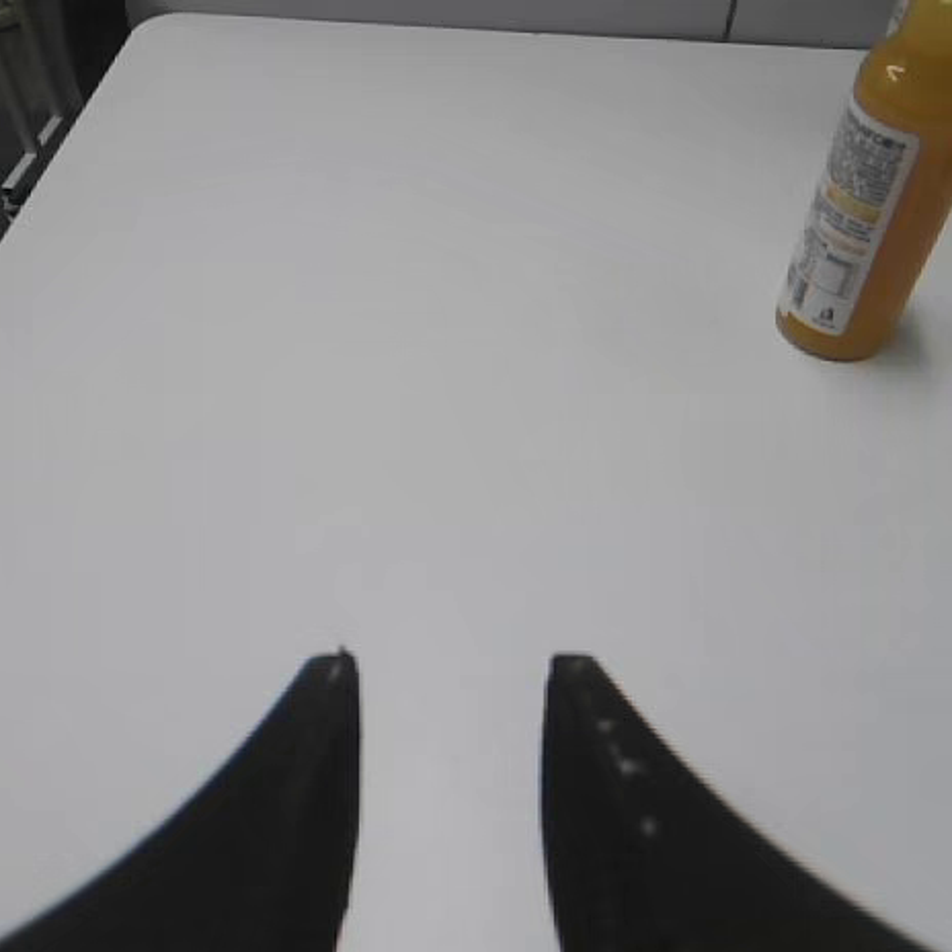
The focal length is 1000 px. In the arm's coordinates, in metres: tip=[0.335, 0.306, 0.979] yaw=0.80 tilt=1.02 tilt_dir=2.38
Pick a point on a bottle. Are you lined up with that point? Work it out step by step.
Bottle: pixel (922, 107)
Where the gripper would land if it went straight down: below the picture
Offset right in the picture ~ 0.175 m
Offset up in the picture ~ 0.292 m
Picture right, in the arm's axes = (cos(yaw), sin(yaw)) = (cos(0.80), sin(0.80)) = (0.697, 0.717)
Picture up, in the arm's axes = (-sin(yaw), cos(yaw)) = (-0.717, 0.697)
Move = offset right * picture right + offset up * picture up = 0.175 * (0.697, 0.717) + 0.292 * (-0.717, 0.697) = (-0.087, 0.329) m
Goal = tip + move = (0.335, 0.306) + (-0.087, 0.329) = (0.248, 0.635) m
Length of the move = sqrt((-0.087)**2 + 0.329**2) = 0.340 m
Lined up (within 0.02 m)? 0.340 >= 0.02, so no
